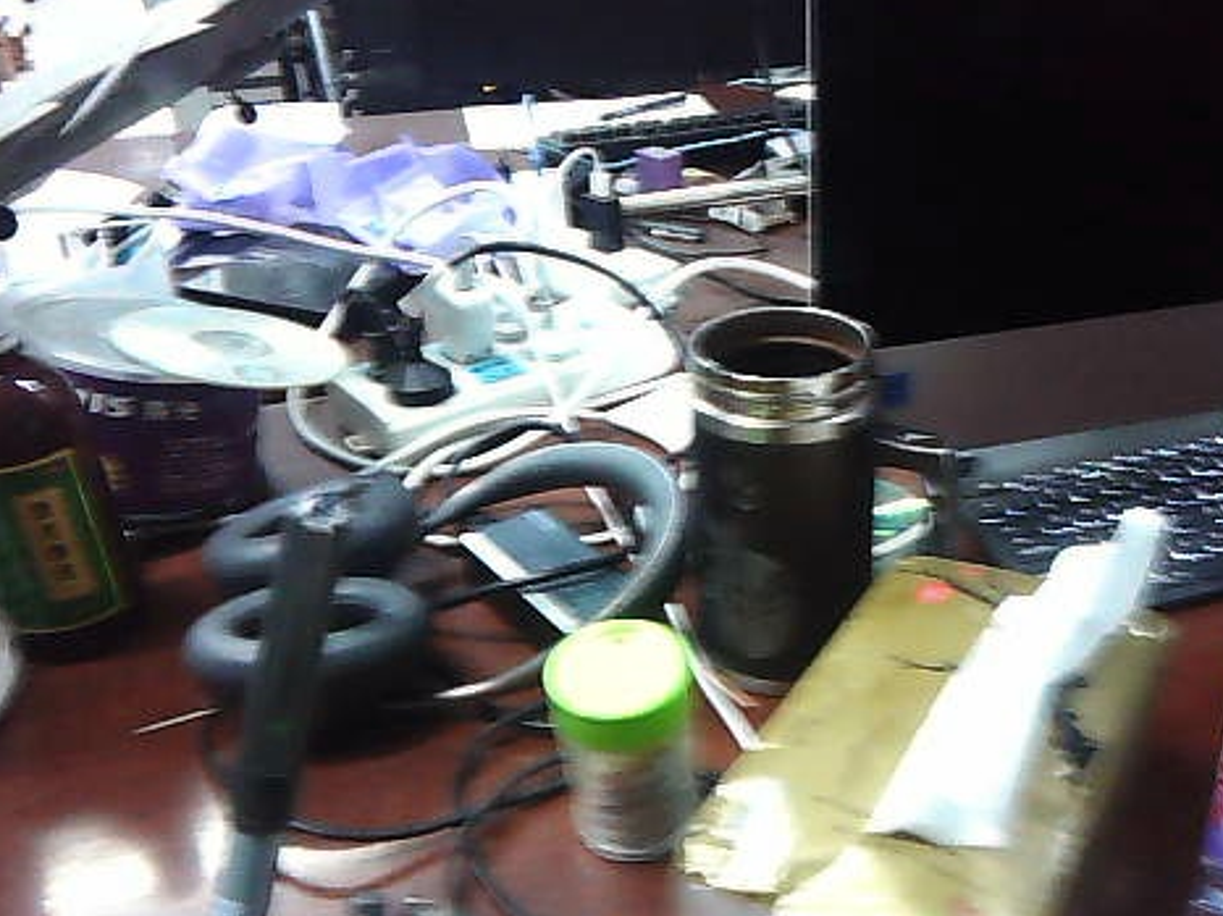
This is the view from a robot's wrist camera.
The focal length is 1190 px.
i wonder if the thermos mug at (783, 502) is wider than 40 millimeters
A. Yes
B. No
A
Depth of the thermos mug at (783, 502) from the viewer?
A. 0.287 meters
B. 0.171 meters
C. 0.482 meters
C
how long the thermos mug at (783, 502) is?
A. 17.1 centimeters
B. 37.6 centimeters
A
